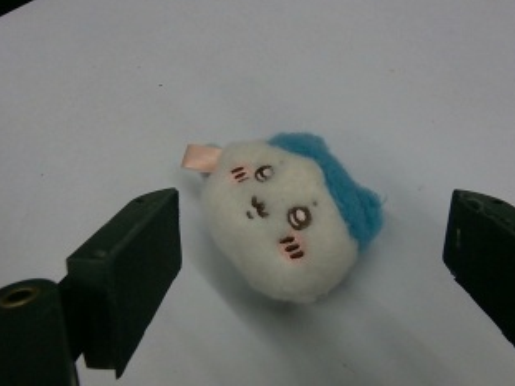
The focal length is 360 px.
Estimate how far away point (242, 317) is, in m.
0.13
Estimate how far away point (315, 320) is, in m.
0.13
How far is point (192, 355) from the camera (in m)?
0.13
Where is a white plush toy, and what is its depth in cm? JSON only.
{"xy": [287, 229], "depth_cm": 11.2}
